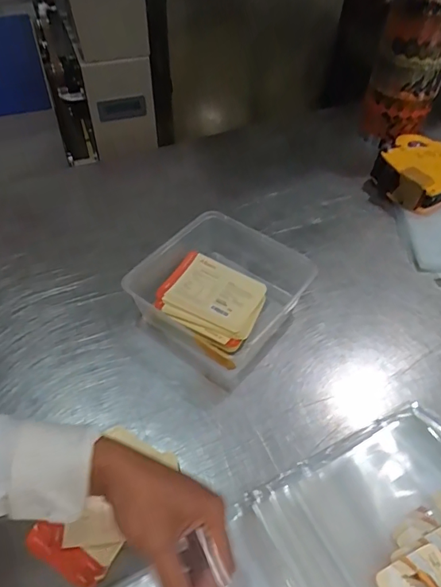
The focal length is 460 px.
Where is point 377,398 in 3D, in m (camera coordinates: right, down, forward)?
(0.194, 0.130, 0.568)

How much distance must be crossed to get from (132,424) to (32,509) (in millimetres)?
211

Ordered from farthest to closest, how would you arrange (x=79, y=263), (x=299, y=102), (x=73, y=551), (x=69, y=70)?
1. (x=299, y=102)
2. (x=69, y=70)
3. (x=79, y=263)
4. (x=73, y=551)

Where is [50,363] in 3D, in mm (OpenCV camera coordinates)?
(-220, 90, 596)

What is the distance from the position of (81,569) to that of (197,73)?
3.488 ft

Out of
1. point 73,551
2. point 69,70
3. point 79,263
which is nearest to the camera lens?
point 73,551

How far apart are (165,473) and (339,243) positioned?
49.2 centimetres

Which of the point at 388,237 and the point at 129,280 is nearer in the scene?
the point at 129,280

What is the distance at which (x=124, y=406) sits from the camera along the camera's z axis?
565mm

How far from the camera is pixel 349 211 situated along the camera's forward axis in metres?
0.778

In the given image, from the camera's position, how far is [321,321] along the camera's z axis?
638 mm

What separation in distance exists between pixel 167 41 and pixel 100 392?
30.29 inches

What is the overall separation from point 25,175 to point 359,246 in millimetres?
636

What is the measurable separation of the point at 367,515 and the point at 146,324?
35.5 centimetres

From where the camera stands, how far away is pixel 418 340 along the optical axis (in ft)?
2.039

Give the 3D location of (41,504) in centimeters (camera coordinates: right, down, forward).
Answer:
(-13.2, 15.6, 34.0)

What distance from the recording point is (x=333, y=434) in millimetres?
540

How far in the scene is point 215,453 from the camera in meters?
0.529

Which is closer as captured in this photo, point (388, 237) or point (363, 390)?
point (363, 390)

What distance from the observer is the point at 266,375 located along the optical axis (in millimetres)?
587

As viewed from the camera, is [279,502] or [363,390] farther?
[363,390]

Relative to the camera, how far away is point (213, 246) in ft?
2.379

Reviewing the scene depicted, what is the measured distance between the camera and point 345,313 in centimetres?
64.8
